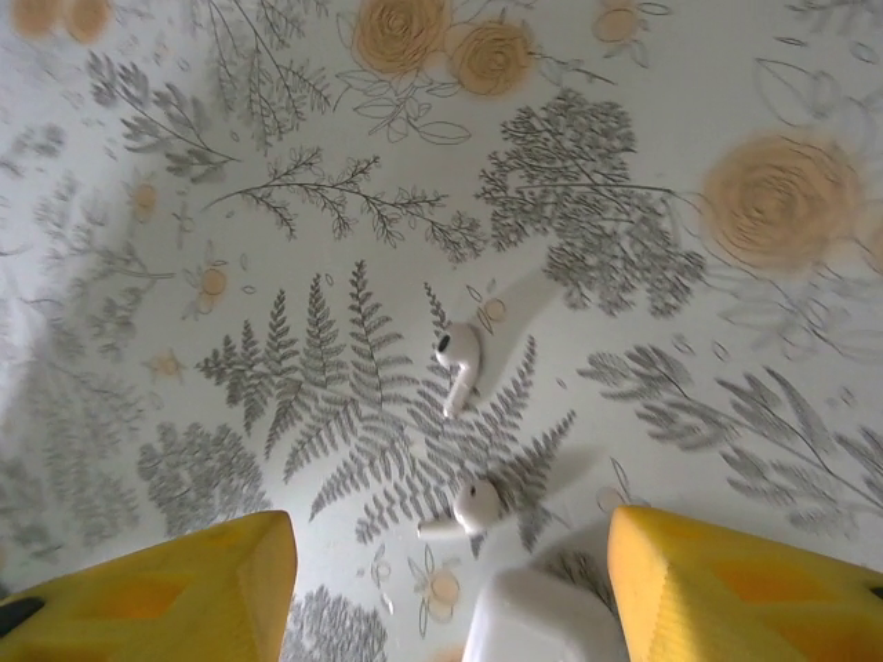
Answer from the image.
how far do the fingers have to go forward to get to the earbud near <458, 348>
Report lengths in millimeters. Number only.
93
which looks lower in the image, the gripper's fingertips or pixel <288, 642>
pixel <288, 642>
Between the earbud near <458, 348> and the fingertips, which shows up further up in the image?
the earbud near <458, 348>
